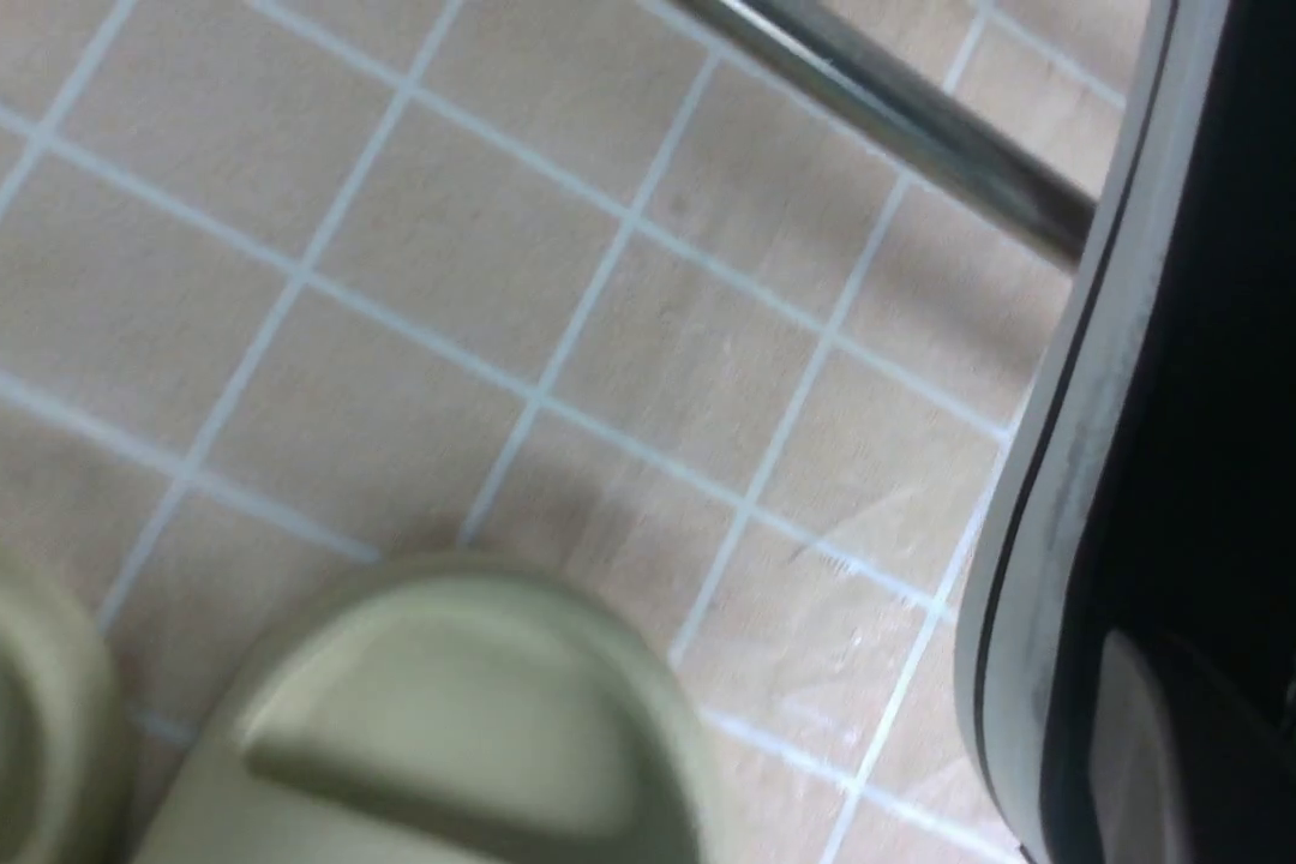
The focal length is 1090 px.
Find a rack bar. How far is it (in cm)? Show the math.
Position in the image: (901, 107)
Endpoints: (868, 138), (915, 70)
Apparent size = sqrt((915 - 868)^2 + (138 - 70)^2) = 83 px
Physical size: about 1.2 cm
Distance = focal length * physical size / apparent size = 1090 * 1.2 / 83 = 15.8 cm
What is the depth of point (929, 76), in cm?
23.5
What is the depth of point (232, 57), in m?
0.199
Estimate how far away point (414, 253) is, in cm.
20.6
